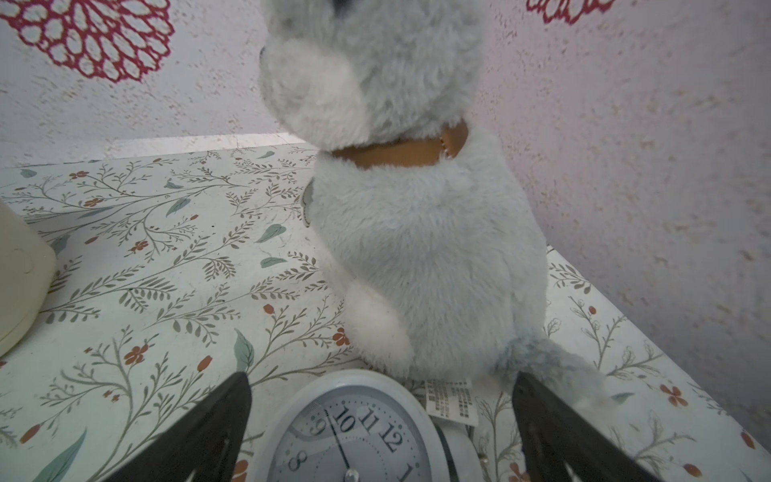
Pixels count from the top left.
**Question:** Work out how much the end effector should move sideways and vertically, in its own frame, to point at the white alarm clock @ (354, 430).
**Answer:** 0.014 m left, 0.045 m down

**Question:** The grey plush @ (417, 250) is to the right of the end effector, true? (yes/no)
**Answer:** Yes

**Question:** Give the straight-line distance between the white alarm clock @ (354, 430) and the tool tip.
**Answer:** 0.049 m

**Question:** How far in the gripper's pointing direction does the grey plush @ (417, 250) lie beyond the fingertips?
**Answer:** 0.049 m

